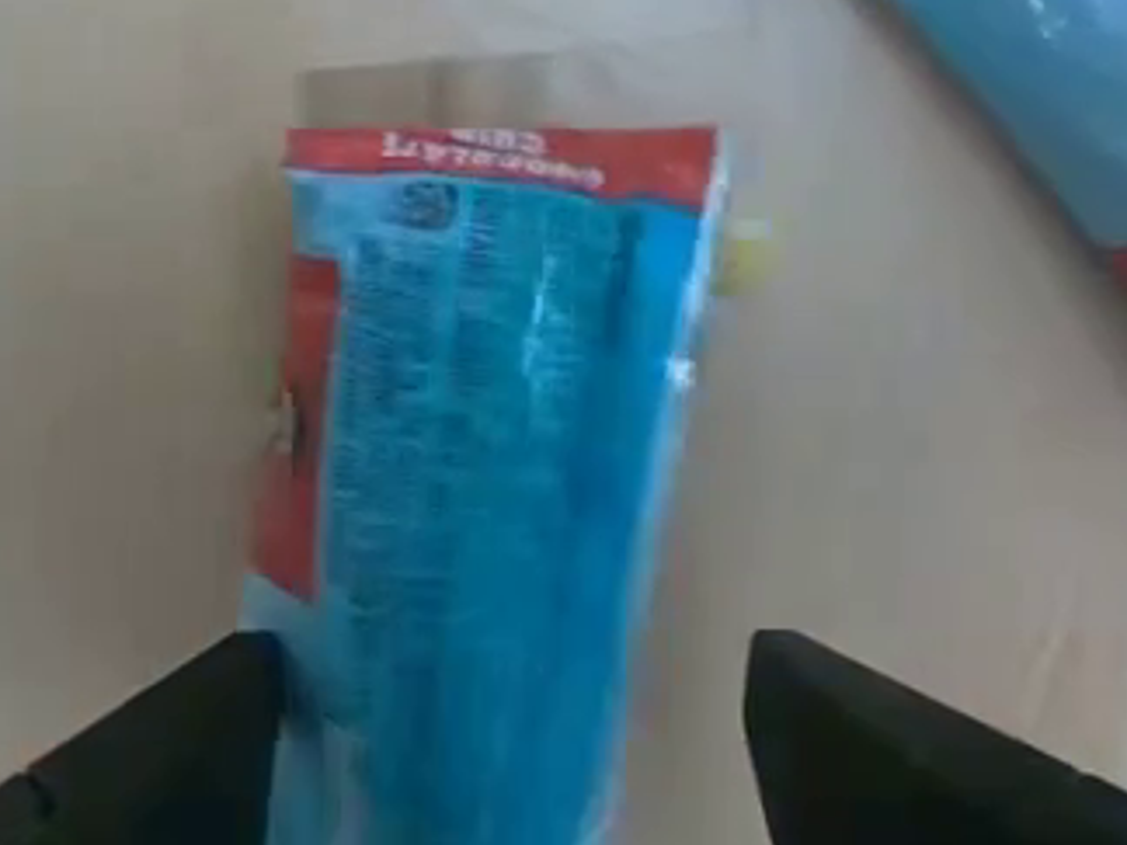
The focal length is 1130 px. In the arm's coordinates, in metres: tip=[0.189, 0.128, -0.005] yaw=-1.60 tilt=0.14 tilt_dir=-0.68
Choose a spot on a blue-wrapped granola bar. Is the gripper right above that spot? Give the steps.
Blue-wrapped granola bar: at (474, 443)
Going straight down, the gripper lands at: (513, 673)
Error right in the image ≈ -0.005 m
Error up in the image ≈ 0.024 m
Image right, in the arm's axes = (cos(yaw), sin(yaw)) = (cos(-1.60), sin(-1.60)) = (-0.029, -1.000)
Image up, in the arm's axes = (-sin(yaw), cos(yaw)) = (1.000, -0.029)
Move = error right × image right + error up × image up = -0.005 × (-0.029, -1.000) + 0.024 × (1.000, -0.029) = (0.024, 0.004) m
New position = tip + move = (0.189, 0.128) + (0.024, 0.004) = (0.213, 0.132) m
Length of the move = √(0.024² + 0.004²) = 0.024 m
Lined up (within 0.02 m)? 0.024 ≥ 0.02, so no
